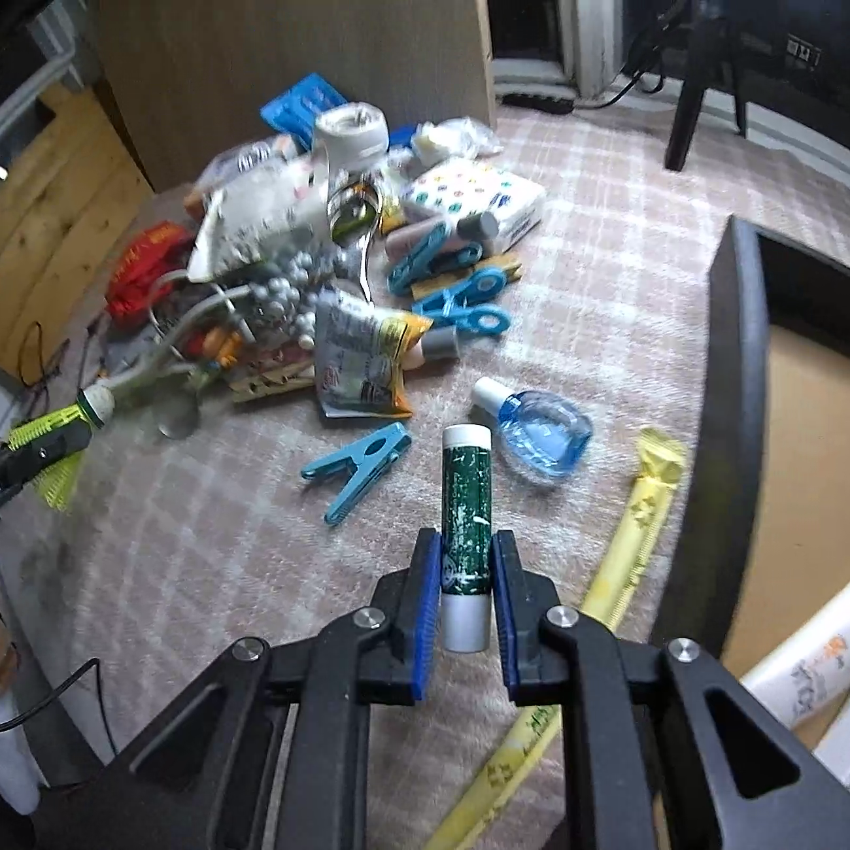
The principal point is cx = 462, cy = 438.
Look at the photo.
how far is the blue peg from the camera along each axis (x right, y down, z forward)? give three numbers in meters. (-0.045, 0.015, 0.169)
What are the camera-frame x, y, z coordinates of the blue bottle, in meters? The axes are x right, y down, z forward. (0.033, -0.005, 0.167)
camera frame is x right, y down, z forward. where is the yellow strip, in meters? (0.067, 0.034, 0.147)
